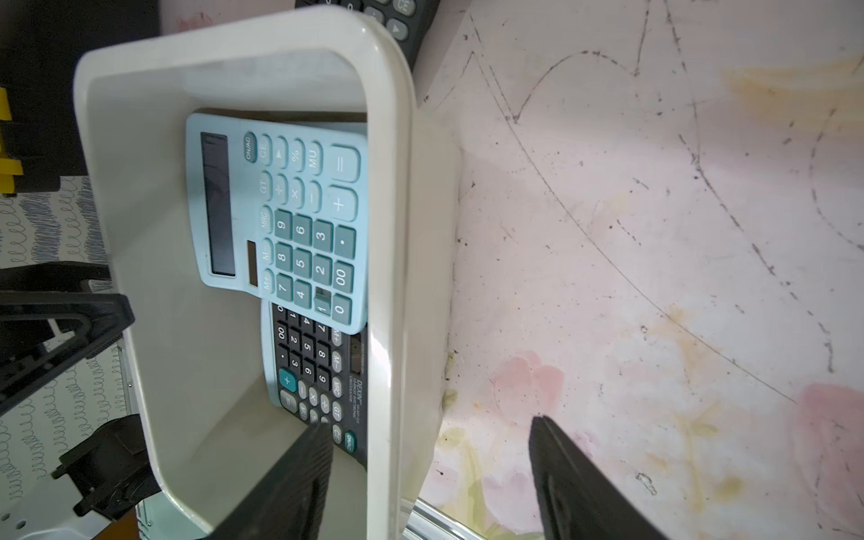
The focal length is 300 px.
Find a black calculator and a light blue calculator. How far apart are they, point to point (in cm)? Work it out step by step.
Black calculator: at (406, 17), depth: about 20.8 cm
Light blue calculator: at (277, 181), depth: about 19.7 cm
Offset across the image: about 13.6 cm
Depth offset = 20.8 - 19.7 = 1.1 cm
Distance = sqrt(offset across the image^2 + depth offset^2) = sqrt(13.6^2 + 1.1^2) = 13.6 cm
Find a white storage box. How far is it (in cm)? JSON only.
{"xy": [316, 59], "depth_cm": 11.1}
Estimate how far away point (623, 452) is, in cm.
23.0
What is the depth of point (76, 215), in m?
0.481
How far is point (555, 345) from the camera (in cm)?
23.5
